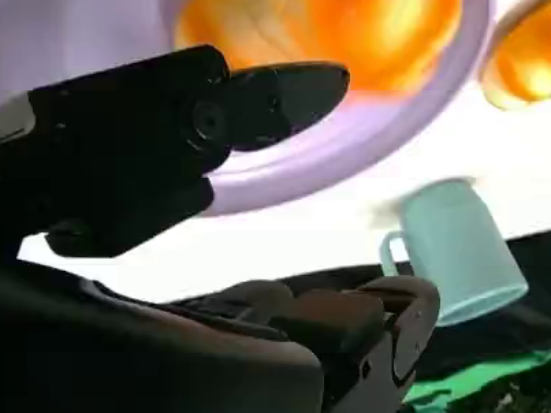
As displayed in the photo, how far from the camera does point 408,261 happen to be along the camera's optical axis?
437 millimetres

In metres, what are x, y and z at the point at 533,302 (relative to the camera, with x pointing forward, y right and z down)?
(0.901, 0.458, 0.171)

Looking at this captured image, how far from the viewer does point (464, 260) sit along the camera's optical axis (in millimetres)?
381

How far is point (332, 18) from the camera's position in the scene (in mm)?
167

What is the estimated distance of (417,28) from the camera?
0.586 feet

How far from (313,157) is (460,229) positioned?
6.05 inches

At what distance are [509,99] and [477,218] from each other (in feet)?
0.45

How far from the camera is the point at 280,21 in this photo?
171 millimetres

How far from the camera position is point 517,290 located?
1.275 feet

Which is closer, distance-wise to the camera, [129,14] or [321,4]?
[321,4]

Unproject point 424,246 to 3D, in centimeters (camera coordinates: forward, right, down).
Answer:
(40.0, 11.4, 3.1)

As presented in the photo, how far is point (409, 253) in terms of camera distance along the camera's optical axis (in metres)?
0.42

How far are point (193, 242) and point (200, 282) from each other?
0.07 metres

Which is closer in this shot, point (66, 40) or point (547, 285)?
point (66, 40)

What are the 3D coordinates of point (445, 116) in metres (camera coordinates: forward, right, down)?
(0.319, 0.103, -0.055)

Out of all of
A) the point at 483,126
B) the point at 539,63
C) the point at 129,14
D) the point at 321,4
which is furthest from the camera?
the point at 483,126

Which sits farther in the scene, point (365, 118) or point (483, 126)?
point (483, 126)

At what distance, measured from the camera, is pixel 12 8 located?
0.18 meters

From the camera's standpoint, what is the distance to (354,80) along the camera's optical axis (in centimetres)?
18.7

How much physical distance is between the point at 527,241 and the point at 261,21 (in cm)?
90.1

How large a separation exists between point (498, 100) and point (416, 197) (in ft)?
0.45

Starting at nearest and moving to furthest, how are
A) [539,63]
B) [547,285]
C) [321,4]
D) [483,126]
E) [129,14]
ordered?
[321,4], [129,14], [539,63], [483,126], [547,285]
